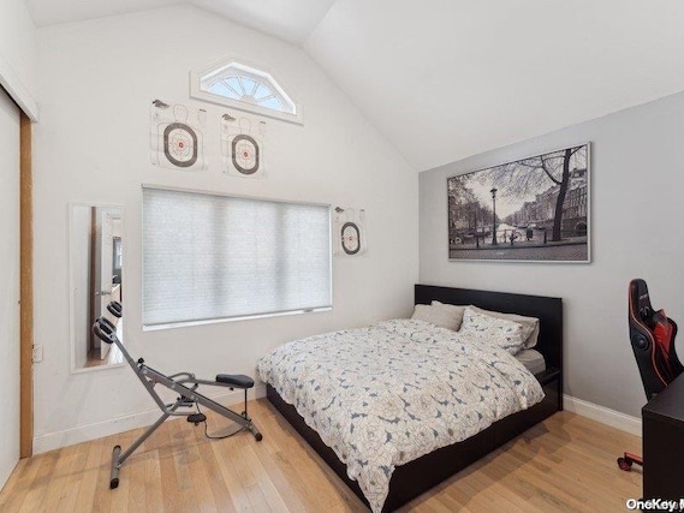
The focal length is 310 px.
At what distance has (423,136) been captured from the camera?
11.8 ft

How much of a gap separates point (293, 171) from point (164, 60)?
1.39 meters

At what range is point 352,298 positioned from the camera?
11.7 feet

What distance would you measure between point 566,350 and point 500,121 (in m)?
2.13

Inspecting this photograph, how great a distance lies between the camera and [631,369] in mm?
2429

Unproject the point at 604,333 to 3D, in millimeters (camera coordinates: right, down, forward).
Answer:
(2082, 612, 2571)

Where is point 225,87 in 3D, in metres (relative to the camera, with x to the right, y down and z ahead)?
(-1.10, -1.59, 2.91)

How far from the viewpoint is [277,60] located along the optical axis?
3176 millimetres

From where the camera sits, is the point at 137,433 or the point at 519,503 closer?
the point at 519,503

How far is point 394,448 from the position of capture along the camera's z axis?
1.56 metres

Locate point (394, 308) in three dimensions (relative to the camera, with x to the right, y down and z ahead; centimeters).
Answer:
(65, 64, 392)

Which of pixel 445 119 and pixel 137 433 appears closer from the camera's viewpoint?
pixel 137 433

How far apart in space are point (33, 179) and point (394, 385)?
110 inches

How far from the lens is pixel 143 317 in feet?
8.13

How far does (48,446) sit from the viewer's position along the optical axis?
2116mm

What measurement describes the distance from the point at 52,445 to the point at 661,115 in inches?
192

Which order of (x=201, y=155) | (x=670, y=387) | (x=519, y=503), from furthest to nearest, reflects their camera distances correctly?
(x=201, y=155)
(x=519, y=503)
(x=670, y=387)

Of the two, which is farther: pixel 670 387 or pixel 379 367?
pixel 379 367

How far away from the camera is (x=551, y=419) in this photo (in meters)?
2.65

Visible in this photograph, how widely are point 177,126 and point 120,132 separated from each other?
415mm

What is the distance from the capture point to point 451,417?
1.85 meters

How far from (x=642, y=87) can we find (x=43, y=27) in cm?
424

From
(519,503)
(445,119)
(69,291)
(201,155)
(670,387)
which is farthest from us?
(445,119)
